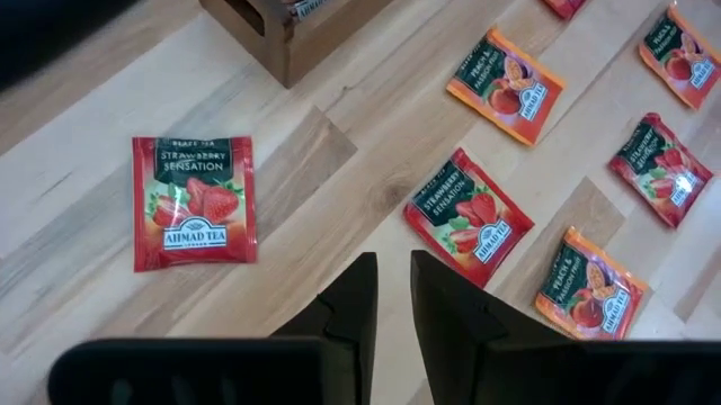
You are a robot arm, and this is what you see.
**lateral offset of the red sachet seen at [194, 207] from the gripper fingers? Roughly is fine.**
Roughly 4 in left for the red sachet seen at [194, 207].

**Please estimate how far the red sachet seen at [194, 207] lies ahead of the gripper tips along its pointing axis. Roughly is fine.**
Still 4 in.

